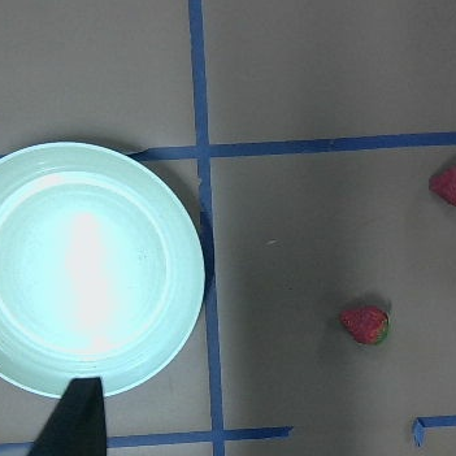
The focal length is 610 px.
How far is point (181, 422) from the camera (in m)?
0.508
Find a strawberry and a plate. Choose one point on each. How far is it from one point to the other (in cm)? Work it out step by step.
Strawberry: pixel (368, 322), depth ≈ 47.1 cm
Plate: pixel (73, 270), depth ≈ 47.3 cm
Offset across the image ≈ 23.2 cm
Depth offset = 47.3 - 47.1 = 0.2 cm
Straight-line distance = √(offset across the image² + depth offset²) = √(23.2² + 0.2²) = 23.2 cm
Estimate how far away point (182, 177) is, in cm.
46.8
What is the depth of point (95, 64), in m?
0.449
